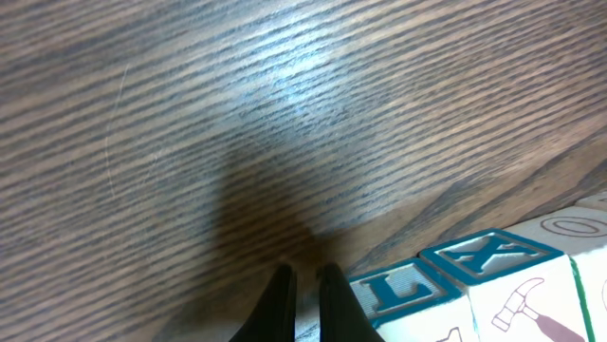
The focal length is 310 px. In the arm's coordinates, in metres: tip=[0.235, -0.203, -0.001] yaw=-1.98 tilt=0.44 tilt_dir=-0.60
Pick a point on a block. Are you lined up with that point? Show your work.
Block: pixel (510, 272)
Spot straight below the gripper: (299, 271)
Gap right in the picture ≈ 0.053 m
Gap up in the picture ≈ 0.008 m
Picture right, in the arm's axes = (cos(yaw), sin(yaw)) = (cos(-1.98), sin(-1.98)) = (-0.398, -0.917)
Picture up, in the arm's axes = (-sin(yaw), cos(yaw)) = (0.917, -0.398)
Move = gap right × picture right + gap up × picture up = 0.053 × (-0.398, -0.917) + 0.008 × (0.917, -0.398) = (-0.014, -0.052) m
New position = tip + move = (0.235, -0.203) + (-0.014, -0.052) = (0.221, -0.255) m
Distance to move = √((-0.014)² + (-0.052)²) = 0.054 m
Lined up (within 0.02 m)? 0.054 ≥ 0.02, so no
